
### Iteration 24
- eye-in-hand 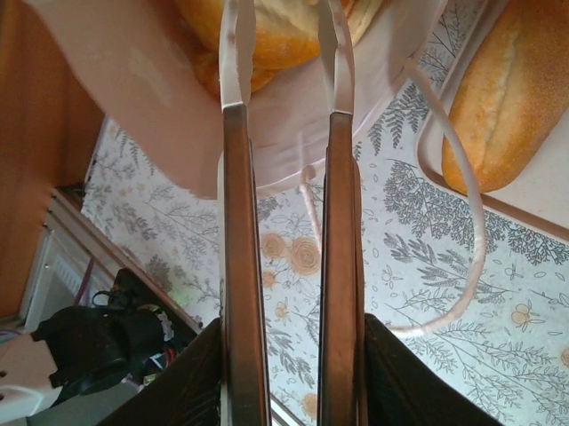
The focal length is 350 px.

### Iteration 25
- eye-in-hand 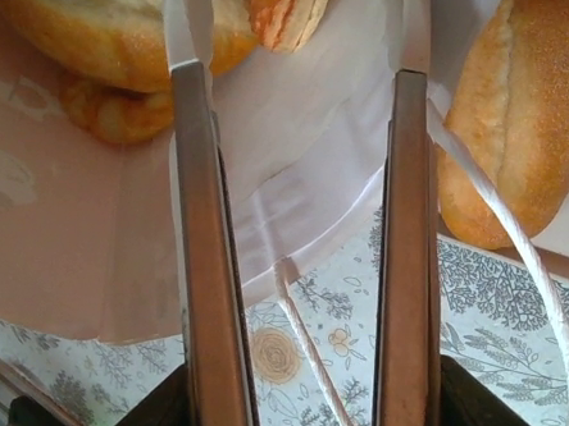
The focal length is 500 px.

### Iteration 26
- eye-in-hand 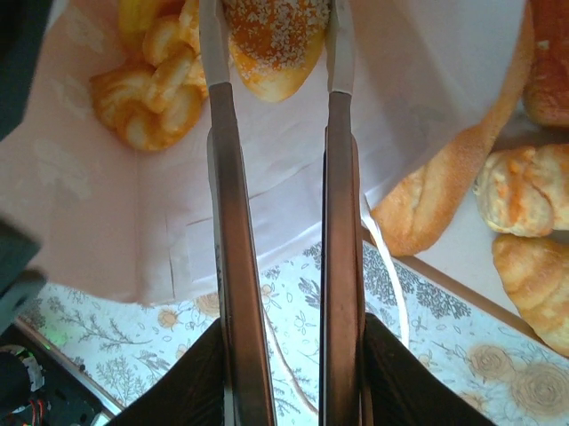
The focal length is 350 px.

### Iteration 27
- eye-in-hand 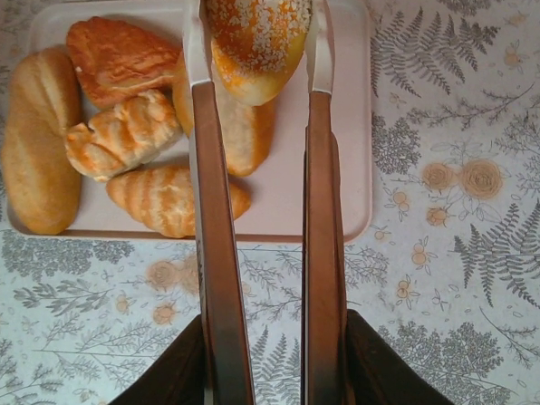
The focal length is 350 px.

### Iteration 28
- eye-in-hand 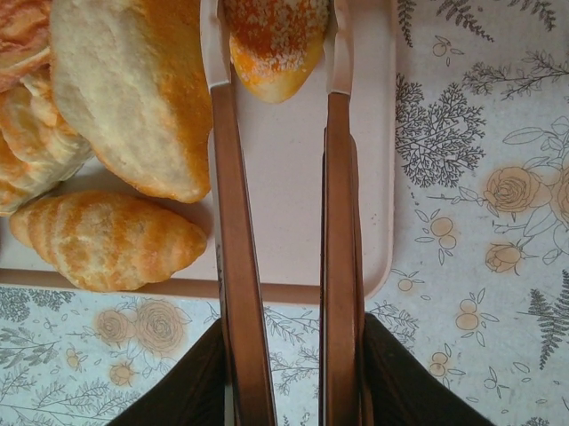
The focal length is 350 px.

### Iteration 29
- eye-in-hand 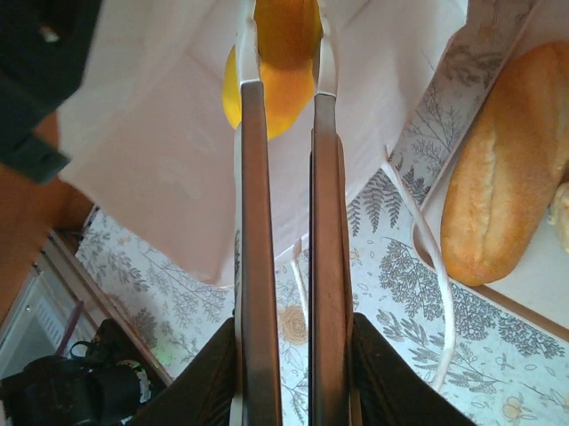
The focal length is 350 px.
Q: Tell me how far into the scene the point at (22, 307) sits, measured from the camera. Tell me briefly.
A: Depth: 59.8cm.
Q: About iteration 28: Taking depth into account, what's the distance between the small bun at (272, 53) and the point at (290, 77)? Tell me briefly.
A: Around 1.3cm.
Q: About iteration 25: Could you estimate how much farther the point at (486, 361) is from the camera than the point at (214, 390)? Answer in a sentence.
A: My estimate is 19.1cm.
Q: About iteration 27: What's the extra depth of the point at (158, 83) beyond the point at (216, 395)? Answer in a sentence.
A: It's 28.6cm farther away.
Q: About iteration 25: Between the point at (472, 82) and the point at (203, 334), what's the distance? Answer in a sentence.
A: I'd say 17.7cm.
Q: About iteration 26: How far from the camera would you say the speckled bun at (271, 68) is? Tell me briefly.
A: Around 14.0cm.
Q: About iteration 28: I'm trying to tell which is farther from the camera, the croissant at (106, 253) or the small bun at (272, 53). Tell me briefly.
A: The croissant.
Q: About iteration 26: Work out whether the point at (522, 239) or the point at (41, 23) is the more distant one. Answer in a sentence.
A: The point at (522, 239) is more distant.
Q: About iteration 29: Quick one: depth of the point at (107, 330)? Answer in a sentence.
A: Its depth is about 47.6cm.
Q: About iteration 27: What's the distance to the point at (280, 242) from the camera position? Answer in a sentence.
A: The depth is 34.4cm.
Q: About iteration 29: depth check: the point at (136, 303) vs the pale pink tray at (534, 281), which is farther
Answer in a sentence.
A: The point at (136, 303) lies farther out.
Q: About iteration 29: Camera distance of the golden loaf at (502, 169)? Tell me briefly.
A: About 24.4cm.
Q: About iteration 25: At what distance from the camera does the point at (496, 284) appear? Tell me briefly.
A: Roughly 26.1cm from the viewpoint.
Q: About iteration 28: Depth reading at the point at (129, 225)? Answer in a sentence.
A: It's roughly 20.9cm from the lens.
